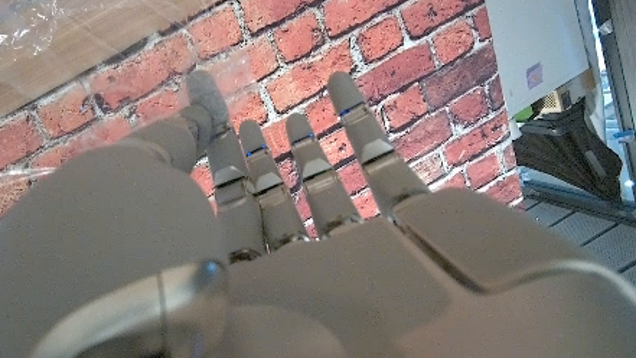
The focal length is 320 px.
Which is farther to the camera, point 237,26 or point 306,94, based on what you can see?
point 306,94

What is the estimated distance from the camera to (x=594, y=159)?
181.1cm

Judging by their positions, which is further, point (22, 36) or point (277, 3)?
point (277, 3)

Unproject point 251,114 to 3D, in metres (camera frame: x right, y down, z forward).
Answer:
(-0.125, -0.109, 0.576)

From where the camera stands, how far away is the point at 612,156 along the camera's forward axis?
1.80 meters

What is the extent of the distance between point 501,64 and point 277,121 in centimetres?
126.7

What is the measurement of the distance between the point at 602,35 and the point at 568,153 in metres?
0.52

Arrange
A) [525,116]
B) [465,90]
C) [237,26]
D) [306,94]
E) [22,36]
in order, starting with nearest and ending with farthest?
[22,36] → [237,26] → [306,94] → [465,90] → [525,116]

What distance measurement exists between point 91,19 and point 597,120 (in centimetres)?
208.5

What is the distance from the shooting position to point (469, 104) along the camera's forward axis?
2.398 ft

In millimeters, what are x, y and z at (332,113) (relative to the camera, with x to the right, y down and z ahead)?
(22, -116, 629)

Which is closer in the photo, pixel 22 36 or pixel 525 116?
pixel 22 36

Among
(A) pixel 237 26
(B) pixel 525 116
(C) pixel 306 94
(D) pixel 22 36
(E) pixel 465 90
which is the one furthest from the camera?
(B) pixel 525 116

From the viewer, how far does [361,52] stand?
24.64 inches

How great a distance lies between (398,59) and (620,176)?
5.572 feet

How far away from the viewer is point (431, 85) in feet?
2.27

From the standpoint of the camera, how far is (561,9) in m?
1.55

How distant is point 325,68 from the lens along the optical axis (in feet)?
1.99

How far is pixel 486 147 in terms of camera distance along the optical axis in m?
0.77

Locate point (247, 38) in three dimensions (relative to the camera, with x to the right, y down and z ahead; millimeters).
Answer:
(-127, -229, 547)

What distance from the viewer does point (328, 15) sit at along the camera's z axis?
590 millimetres

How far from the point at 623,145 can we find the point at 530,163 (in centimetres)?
36.9

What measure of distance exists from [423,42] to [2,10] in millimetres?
649
